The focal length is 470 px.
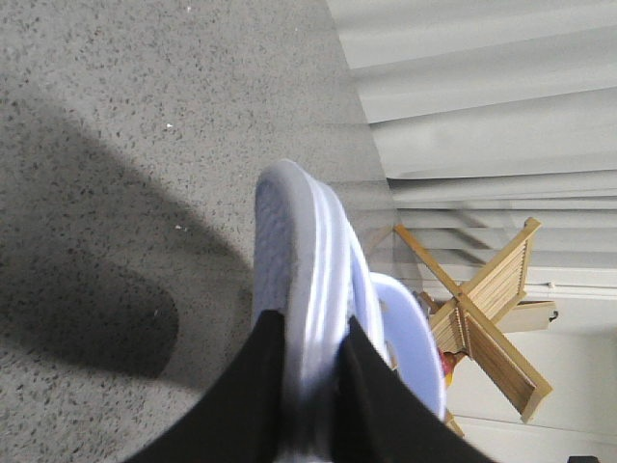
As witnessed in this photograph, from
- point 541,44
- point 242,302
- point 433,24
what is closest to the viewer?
point 242,302

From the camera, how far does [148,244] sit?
27.0 cm

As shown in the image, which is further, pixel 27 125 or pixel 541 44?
pixel 541 44

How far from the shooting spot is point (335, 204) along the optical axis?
0.124 metres

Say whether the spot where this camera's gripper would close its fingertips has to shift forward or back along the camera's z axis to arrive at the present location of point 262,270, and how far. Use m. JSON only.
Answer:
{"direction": "forward", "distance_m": 0.027}

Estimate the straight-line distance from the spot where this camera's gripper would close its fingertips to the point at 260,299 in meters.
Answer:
0.031

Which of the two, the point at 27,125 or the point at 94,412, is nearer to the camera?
the point at 27,125

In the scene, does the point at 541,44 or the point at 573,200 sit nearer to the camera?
the point at 541,44

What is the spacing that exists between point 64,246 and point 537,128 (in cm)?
72.8

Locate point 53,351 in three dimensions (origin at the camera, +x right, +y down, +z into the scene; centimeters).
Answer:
(-11.3, 6.1, 21.2)

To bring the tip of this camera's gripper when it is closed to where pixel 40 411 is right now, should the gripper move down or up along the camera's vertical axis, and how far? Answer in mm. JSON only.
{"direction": "down", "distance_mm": 52}

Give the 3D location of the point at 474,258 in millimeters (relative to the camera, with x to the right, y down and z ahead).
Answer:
(426, 120, 1227)

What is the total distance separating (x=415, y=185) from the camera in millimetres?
1002

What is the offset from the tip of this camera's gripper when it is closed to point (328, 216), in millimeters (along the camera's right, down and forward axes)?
(5, -32, 1)

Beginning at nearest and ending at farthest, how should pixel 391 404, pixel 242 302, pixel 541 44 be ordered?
1. pixel 391 404
2. pixel 242 302
3. pixel 541 44

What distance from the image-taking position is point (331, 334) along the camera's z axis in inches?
3.88

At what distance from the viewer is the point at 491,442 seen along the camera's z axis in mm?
1673

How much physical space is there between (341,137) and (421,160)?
0.278m

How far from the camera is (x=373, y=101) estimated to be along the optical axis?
2.383 feet

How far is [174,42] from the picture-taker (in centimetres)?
29.4

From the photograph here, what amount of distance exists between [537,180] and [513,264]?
21.0 centimetres

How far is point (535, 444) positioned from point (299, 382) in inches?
73.46

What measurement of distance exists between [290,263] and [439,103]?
0.656 metres

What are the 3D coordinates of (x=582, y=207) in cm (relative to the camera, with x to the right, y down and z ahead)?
(54.1, -0.9, 94.8)

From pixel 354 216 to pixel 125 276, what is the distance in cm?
46.7

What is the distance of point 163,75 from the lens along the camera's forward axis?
0.283 metres

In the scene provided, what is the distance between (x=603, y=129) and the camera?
725mm
